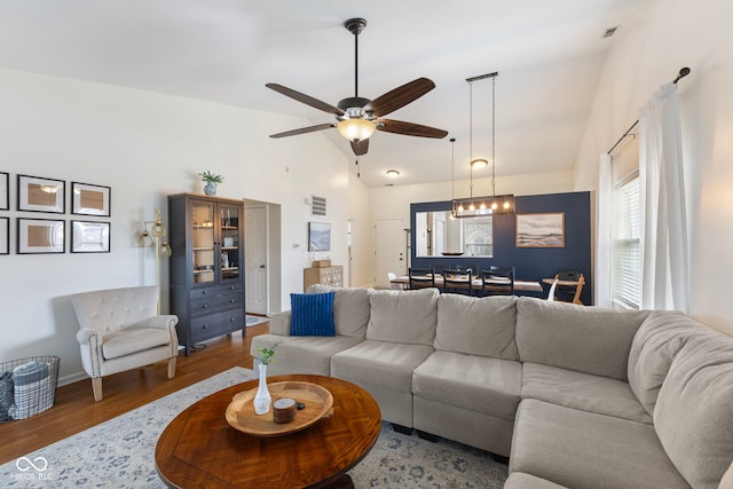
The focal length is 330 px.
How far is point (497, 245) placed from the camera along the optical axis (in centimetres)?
662

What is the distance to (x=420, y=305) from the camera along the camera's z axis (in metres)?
2.82

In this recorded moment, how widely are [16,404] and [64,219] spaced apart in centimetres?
160

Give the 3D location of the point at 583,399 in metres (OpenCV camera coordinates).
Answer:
(1.16, 0.83, 1.78)

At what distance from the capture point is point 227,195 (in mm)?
4770

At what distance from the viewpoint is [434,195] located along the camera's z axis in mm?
8578

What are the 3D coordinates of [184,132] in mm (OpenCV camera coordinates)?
(-2293, -1418, 4199)

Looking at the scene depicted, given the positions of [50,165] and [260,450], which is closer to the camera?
[260,450]

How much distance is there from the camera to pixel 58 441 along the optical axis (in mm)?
2189

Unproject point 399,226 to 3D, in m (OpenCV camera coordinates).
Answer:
(0.89, -0.50, 9.05)

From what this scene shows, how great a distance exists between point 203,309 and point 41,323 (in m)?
1.43

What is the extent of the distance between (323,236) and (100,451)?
4.89m

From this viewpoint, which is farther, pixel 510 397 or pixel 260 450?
pixel 510 397

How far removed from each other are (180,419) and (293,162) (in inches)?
195

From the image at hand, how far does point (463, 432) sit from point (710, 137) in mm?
2262

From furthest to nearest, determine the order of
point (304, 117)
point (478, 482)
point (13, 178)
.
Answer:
1. point (304, 117)
2. point (13, 178)
3. point (478, 482)

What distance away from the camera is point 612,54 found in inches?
155

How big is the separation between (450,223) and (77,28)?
7722 millimetres

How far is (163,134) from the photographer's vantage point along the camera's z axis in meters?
3.98

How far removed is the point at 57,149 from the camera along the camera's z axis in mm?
3115

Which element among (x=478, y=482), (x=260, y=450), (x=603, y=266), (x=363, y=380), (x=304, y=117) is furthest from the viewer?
(x=304, y=117)

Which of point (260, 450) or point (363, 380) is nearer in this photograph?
point (260, 450)

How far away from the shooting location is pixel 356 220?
28.9ft
